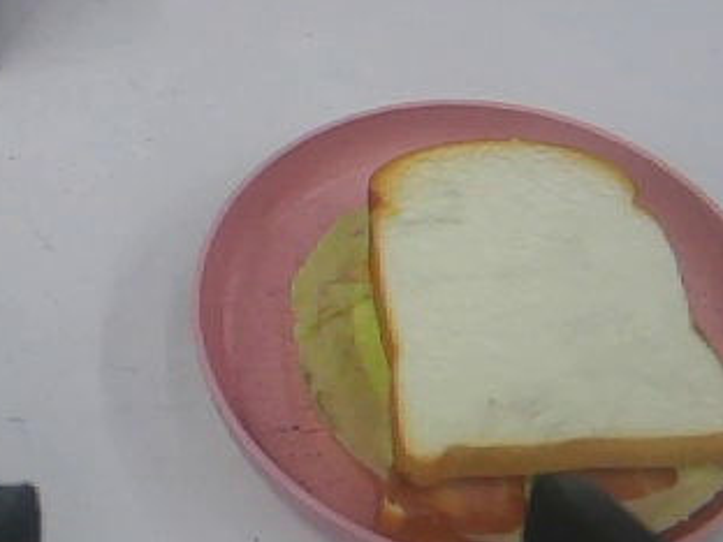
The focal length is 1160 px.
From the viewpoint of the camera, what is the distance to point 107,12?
1.795 feet

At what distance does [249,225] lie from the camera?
1.444 ft

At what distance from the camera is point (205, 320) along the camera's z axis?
40.5cm

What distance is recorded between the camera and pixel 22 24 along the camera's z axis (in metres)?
0.538

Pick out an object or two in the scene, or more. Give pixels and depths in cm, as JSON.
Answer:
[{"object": "pink plate", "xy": [260, 248], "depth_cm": 44.3}, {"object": "sandwich", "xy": [536, 311], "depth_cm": 38.2}]

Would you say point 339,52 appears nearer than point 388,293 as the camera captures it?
No

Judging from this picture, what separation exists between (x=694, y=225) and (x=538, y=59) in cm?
13.3

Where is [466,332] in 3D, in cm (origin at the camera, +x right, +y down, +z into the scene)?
(3.4, 2.0, 37.4)

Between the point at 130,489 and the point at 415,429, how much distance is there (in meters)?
0.105

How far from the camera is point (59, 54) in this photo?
0.525m

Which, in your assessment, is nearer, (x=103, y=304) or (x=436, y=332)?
(x=436, y=332)

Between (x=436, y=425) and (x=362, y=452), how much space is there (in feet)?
0.123

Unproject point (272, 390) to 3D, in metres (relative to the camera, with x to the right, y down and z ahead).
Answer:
(-0.032, 0.043, 0.412)

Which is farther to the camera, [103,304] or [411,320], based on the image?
[103,304]

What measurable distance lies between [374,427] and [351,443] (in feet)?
0.034

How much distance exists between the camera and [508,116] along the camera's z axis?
478mm

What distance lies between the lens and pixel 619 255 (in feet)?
1.315

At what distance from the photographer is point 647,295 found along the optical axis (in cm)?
39.1
